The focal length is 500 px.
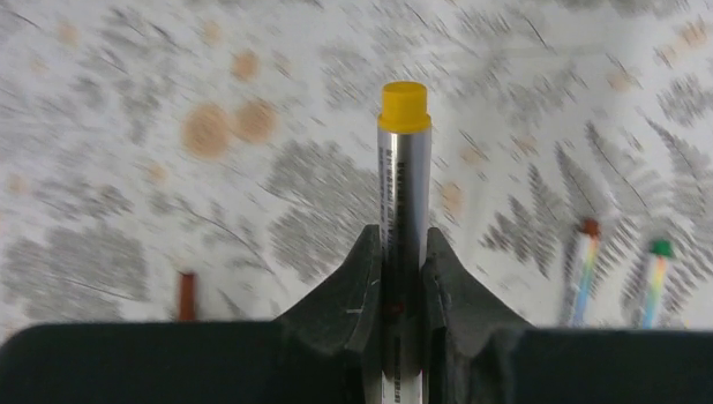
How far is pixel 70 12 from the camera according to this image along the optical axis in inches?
15.93

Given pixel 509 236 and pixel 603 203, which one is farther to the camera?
pixel 509 236

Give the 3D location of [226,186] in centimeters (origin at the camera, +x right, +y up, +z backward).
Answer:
(-8.7, 1.1, -34.8)

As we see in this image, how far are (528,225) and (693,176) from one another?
86 mm

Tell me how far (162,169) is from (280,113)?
10.4 cm

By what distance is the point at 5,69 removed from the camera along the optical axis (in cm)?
43.6

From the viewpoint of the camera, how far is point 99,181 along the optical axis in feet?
1.30

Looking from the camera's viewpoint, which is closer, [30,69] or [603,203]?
[603,203]

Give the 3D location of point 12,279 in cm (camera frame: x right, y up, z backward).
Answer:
(-27.9, -6.3, -43.7)

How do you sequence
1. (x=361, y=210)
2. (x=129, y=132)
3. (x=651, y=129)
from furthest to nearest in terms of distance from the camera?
(x=129, y=132)
(x=361, y=210)
(x=651, y=129)

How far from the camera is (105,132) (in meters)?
0.39

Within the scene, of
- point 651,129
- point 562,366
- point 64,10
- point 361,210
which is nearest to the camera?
point 562,366

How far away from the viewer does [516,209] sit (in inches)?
10.65

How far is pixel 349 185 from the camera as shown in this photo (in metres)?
0.31

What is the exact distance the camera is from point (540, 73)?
0.862ft

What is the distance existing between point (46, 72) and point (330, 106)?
0.26m

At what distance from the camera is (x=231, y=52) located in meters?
0.34

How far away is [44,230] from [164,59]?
0.17 meters

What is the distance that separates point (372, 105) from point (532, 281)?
0.14 m

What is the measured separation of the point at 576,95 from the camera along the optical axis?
0.26 m

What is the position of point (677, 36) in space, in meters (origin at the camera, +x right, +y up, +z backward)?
(0.164, 0.084, -0.234)

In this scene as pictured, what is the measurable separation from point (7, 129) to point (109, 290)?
167 millimetres

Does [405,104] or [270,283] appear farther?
[270,283]
